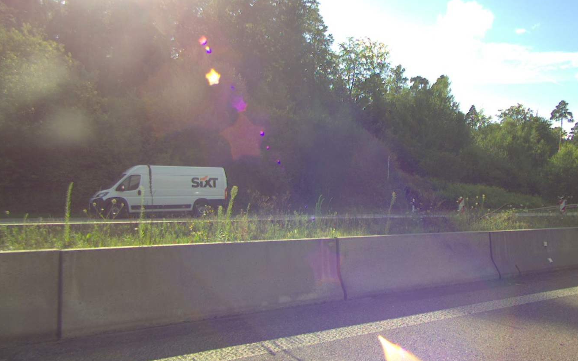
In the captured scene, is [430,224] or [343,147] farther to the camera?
[343,147]

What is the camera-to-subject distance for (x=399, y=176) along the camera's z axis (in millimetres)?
40631

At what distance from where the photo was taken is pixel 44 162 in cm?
2370

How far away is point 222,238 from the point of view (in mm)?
5621

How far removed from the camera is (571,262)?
8.93 meters

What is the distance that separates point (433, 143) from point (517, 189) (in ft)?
43.9

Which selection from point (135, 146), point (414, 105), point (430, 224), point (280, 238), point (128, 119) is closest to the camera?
point (280, 238)

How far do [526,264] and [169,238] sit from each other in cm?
674

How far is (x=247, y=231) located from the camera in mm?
6065

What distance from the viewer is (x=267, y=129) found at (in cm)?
3165

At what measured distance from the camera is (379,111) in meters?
63.9

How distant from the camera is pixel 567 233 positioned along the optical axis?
930 cm

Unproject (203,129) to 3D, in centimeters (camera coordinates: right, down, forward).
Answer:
(-547, -311, 2720)

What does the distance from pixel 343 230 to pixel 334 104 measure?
56364 mm

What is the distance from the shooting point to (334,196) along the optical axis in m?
32.7

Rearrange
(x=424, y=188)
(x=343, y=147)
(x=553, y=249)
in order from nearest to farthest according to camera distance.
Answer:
(x=553, y=249) < (x=343, y=147) < (x=424, y=188)

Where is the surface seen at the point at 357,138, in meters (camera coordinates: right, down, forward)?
(5.74, -3.40, 35.53)

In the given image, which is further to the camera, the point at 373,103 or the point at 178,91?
the point at 373,103

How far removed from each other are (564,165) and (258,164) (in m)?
39.0

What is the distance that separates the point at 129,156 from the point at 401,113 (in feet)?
155

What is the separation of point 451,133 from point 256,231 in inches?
2616

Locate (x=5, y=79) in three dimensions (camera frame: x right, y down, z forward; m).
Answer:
(-14.02, -4.83, 21.37)

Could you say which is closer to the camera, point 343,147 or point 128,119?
point 128,119
